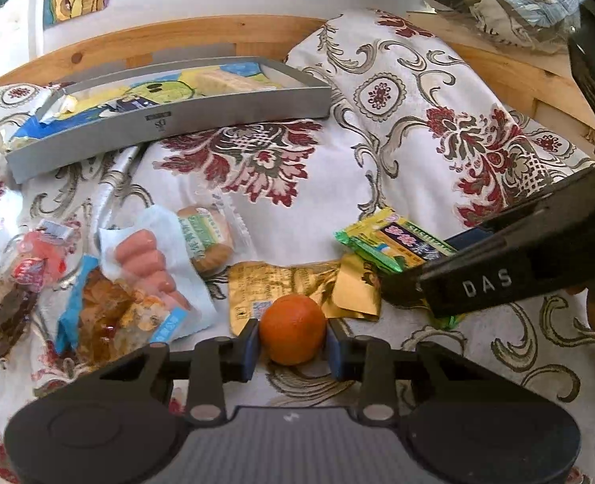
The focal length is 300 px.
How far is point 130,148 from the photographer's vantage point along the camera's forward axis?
0.236 meters

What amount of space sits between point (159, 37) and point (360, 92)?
332 millimetres

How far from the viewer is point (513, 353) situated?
0.134 meters

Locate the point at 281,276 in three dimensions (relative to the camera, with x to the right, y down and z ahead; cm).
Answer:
(-1.0, 2.2, 19.0)

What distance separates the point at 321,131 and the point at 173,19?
400 mm

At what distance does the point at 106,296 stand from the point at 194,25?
1.468ft

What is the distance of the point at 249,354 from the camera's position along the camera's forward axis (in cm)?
10.7

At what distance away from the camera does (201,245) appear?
18.1cm

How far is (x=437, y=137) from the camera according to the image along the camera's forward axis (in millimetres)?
241

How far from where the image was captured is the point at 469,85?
24.5cm

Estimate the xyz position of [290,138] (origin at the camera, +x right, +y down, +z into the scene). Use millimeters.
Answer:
(-6, -95, 258)

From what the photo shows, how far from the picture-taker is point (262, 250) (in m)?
0.212

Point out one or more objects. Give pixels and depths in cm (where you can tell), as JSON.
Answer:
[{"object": "grey tray", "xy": [163, 118], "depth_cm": 22.9}, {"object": "gold packet", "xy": [274, 289]}, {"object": "green cracker packet", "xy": [389, 238], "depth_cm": 19.5}]

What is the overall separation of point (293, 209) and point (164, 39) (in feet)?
1.280

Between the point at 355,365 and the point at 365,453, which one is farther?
the point at 355,365

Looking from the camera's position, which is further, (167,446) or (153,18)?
(153,18)

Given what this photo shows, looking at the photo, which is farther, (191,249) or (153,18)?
(153,18)

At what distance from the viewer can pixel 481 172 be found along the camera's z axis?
0.721 feet
